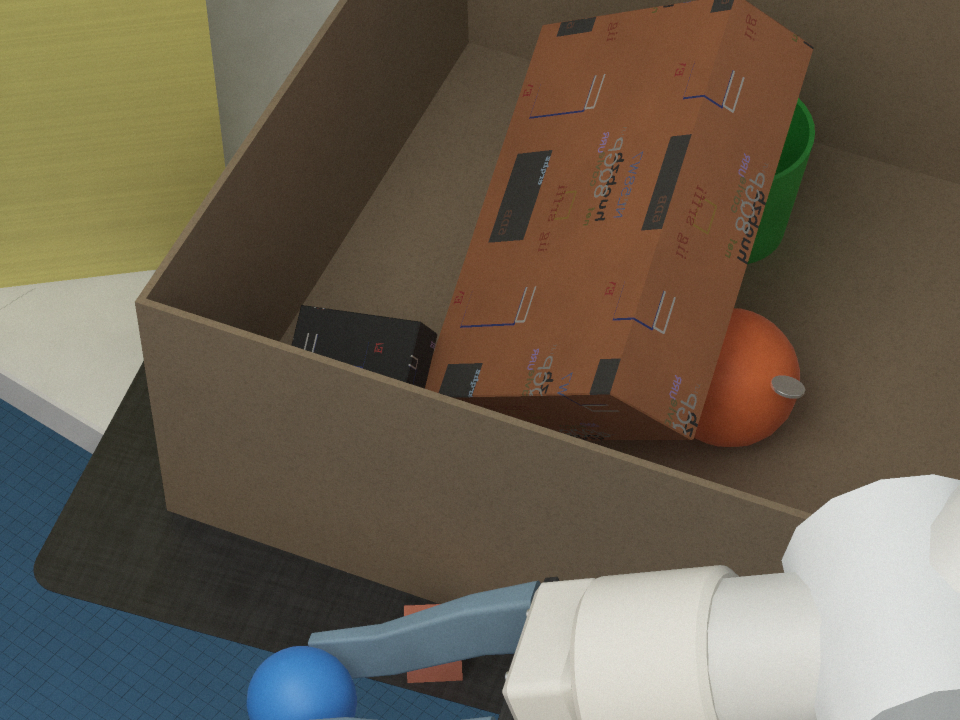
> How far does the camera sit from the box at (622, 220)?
About 167cm
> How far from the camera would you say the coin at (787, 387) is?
About 171cm
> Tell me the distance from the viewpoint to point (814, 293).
About 184cm
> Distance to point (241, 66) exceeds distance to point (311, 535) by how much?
About 27cm
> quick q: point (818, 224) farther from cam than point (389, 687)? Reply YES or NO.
NO
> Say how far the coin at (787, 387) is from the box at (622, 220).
About 13cm
